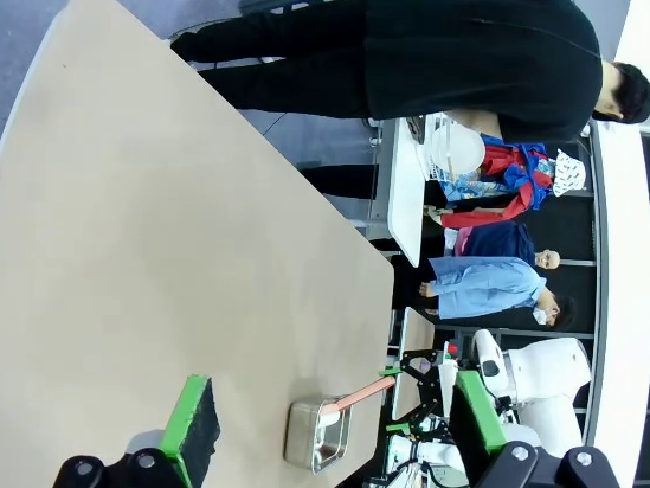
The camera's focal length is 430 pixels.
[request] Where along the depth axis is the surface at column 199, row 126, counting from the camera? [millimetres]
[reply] 438 millimetres
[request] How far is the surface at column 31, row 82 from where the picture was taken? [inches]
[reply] 10 inches
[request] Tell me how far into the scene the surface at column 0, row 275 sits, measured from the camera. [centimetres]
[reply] 23 centimetres
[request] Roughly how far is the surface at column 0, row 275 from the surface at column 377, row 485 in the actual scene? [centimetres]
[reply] 222 centimetres
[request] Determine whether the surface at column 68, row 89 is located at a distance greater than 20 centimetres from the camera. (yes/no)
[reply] yes
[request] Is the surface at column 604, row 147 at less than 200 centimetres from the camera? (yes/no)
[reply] no
